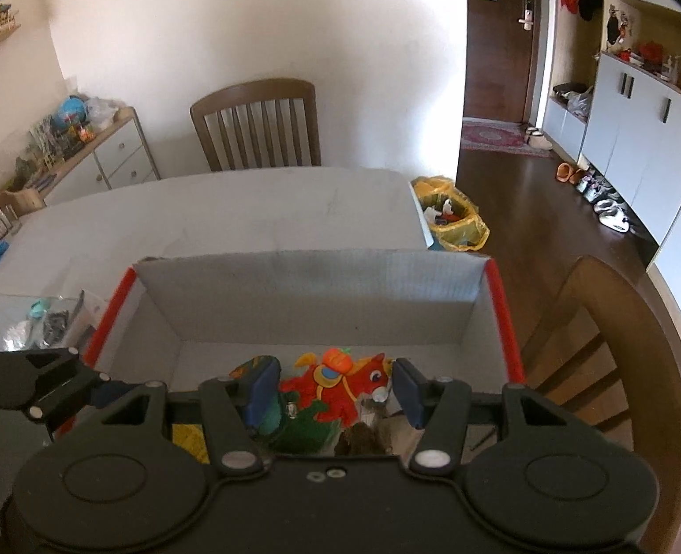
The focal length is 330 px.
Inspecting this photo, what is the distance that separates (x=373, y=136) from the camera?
1148 millimetres

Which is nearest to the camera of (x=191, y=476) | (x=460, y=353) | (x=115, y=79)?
(x=191, y=476)

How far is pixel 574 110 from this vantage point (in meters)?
1.698

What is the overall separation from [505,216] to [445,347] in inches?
62.25

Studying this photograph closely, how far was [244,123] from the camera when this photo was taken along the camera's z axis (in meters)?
1.065

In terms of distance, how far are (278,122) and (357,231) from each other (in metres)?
0.859

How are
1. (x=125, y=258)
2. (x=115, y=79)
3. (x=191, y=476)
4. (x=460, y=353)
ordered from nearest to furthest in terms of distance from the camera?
(x=191, y=476)
(x=460, y=353)
(x=125, y=258)
(x=115, y=79)

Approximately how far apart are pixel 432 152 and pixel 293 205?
92.2cm

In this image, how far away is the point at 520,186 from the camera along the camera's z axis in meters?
1.788

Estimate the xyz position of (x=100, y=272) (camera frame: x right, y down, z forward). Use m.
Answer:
(-0.362, -0.011, 0.401)

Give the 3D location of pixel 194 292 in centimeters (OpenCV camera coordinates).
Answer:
(-11.9, 1.2, 25.0)

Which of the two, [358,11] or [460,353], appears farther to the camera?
[358,11]

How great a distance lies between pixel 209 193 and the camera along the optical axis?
501 mm

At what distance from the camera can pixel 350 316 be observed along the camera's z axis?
0.856 feet

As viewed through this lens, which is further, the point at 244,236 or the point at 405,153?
the point at 405,153

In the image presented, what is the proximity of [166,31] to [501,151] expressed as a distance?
7.317ft

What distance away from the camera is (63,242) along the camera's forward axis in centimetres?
48.1

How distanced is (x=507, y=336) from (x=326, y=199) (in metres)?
0.341

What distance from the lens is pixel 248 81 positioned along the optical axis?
99.3cm

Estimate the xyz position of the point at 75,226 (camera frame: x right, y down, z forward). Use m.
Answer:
(-0.549, -0.111, 0.512)

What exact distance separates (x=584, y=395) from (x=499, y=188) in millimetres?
1730

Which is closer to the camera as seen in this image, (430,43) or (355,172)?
(355,172)

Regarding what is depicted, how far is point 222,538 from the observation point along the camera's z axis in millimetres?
34
